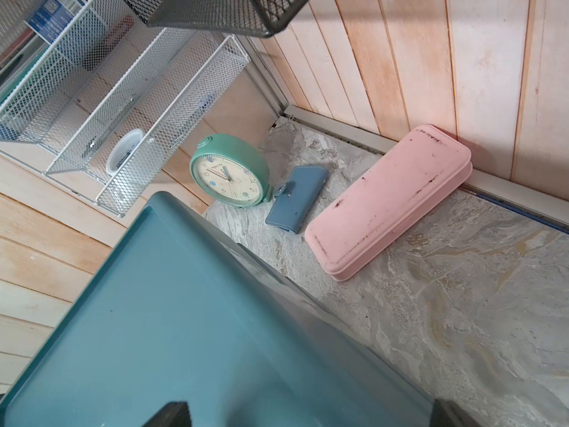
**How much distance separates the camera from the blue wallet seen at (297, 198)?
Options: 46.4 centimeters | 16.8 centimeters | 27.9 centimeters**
46.4 centimeters

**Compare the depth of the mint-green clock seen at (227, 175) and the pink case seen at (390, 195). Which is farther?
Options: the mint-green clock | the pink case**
the mint-green clock

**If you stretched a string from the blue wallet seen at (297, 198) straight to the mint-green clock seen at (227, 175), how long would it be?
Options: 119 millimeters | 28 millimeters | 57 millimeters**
119 millimeters

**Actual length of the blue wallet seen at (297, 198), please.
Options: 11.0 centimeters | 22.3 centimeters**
11.0 centimeters

